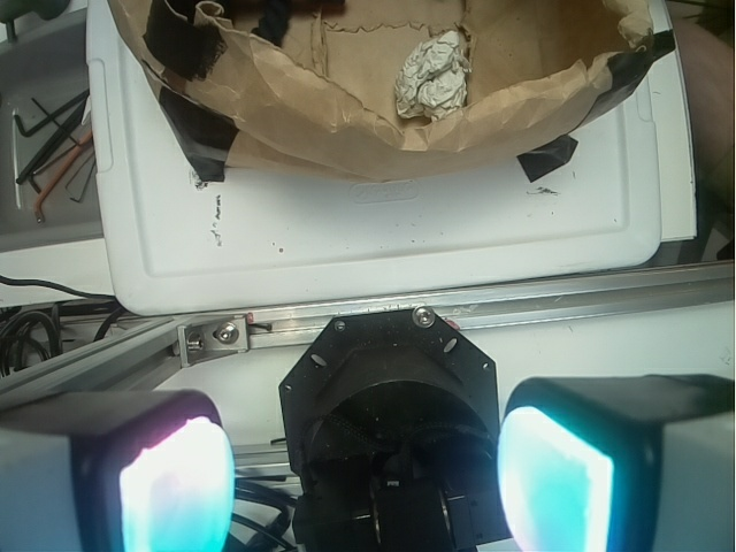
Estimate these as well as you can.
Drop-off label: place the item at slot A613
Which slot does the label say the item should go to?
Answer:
The item should go to slot A613.
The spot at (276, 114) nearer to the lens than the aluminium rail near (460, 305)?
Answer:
Yes
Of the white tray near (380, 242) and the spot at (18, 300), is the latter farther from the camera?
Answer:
Yes
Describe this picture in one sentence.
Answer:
A robot gripper with two glowing fingertips points toward a white plastic lid or bin, on which sits an open brown paper container with a crumpled white item inside, near metal rails and some tools.
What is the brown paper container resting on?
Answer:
It is resting on a white plastic surface that looks like a bin or lid.
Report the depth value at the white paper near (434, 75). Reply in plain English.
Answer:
24.1 centimetres or so.
